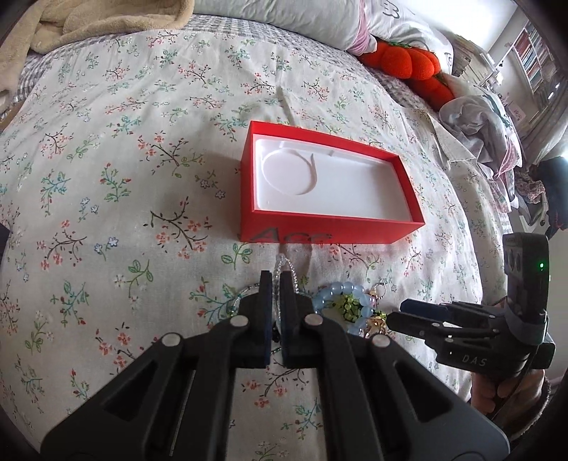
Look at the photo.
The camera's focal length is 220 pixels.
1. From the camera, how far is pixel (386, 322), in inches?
6.4
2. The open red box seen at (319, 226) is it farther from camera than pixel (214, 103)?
nope
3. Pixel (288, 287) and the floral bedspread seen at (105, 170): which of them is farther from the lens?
floral bedspread seen at (105, 170)
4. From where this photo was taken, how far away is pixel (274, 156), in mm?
187
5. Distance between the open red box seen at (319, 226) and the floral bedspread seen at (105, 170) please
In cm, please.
20.9
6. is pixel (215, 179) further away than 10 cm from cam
yep
